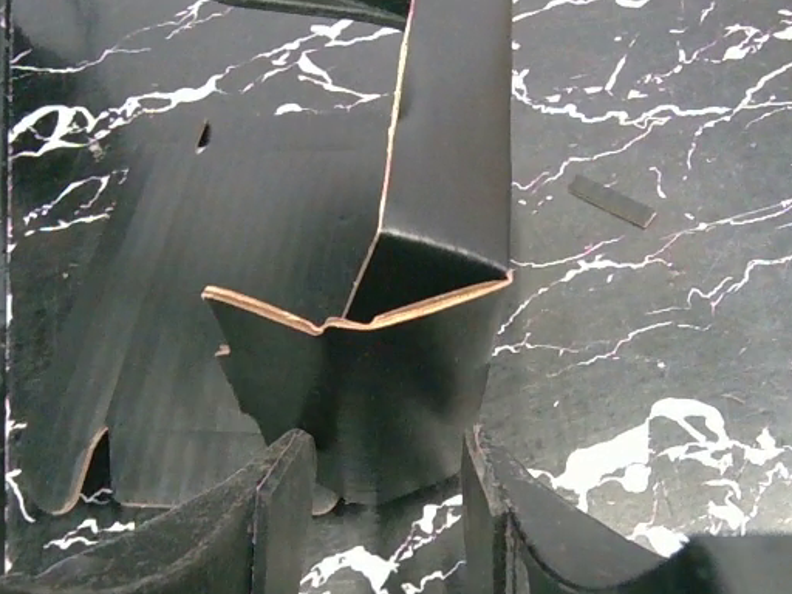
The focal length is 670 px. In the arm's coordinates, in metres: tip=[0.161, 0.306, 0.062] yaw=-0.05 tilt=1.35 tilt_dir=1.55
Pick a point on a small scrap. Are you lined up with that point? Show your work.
Small scrap: at (597, 194)
Spot straight below the gripper: (383, 443)
Gap right in the image ≈ 0.066 m
Gap up in the image ≈ 0.102 m
Image right, in the arm's axes = (cos(yaw), sin(yaw)) = (cos(-0.05), sin(-0.05)) = (0.999, -0.050)
Image up, in the arm's axes = (-sin(yaw), cos(yaw)) = (0.050, 0.999)
Move = gap right × image right + gap up × image up = 0.066 × (0.999, -0.050) + 0.102 × (0.050, 0.999) = (0.071, 0.099) m
Goal = tip + move = (0.161, 0.306) + (0.071, 0.099) = (0.232, 0.405) m
Length of the move = √(0.071² + 0.099²) = 0.122 m
Lined up (within 0.02 m)? 0.122 ≥ 0.02, so no
